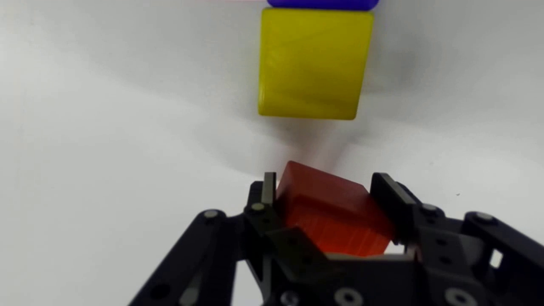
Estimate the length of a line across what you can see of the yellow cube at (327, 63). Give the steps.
Real size ≈ 4.8 cm
Edges: (260, 61), (364, 65)
Size in pixels = √((364 - 260)² + (65 - 61)²) = 104 px
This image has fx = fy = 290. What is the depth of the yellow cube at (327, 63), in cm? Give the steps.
Depth = focal length · real size / size in pixels = 290 · 4.8 / 104 = 13.4 cm
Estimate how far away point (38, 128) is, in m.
0.213
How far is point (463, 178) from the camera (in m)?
0.213
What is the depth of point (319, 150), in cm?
20.9
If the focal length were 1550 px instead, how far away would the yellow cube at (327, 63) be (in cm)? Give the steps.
Depth = focal length · real size / size in pixels = 1550 · 4.8 / 104 = 71.5 cm
